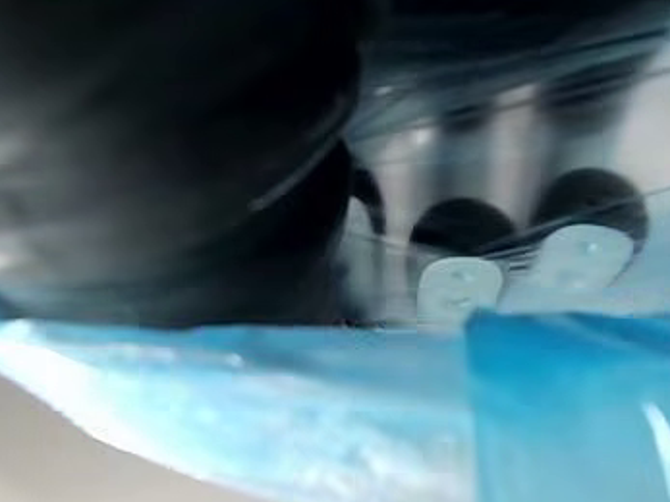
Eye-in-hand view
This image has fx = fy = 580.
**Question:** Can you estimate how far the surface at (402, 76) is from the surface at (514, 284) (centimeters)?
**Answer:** 6.1 centimeters

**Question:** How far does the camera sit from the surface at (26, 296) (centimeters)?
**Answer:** 6.3 centimeters

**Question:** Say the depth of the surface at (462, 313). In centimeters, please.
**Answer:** 11.7 centimeters

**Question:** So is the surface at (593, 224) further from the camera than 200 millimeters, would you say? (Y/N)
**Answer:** N

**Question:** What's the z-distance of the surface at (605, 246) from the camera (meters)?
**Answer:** 0.114 meters

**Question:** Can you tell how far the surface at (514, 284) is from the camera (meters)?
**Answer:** 0.119 meters

